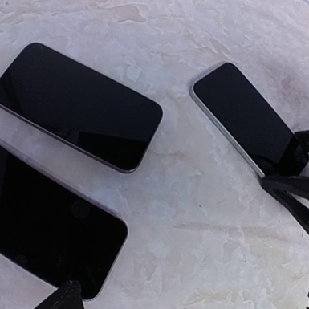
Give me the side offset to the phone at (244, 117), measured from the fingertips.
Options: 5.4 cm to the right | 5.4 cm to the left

5.4 cm to the right

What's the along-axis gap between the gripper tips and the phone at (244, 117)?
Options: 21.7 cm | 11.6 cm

21.7 cm

